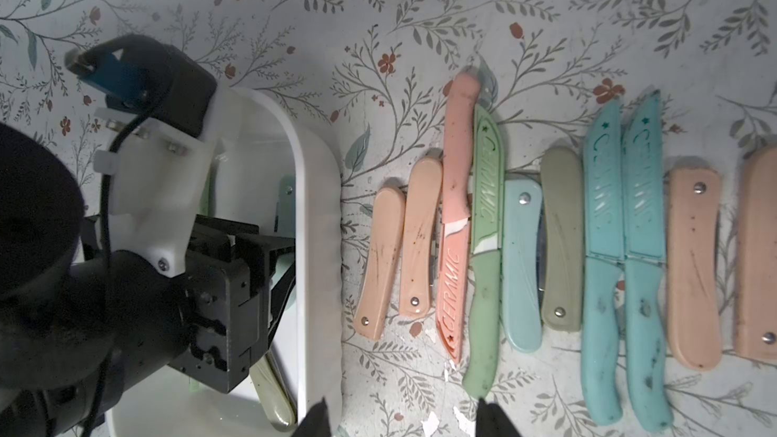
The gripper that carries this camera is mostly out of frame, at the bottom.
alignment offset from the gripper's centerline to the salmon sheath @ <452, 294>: 2.6 centimeters to the right / 5.3 centimeters down
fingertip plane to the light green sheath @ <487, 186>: 14.3 centimeters
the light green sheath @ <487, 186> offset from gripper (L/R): 4.7 centimeters to the right
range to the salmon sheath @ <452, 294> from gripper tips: 13.5 centimeters
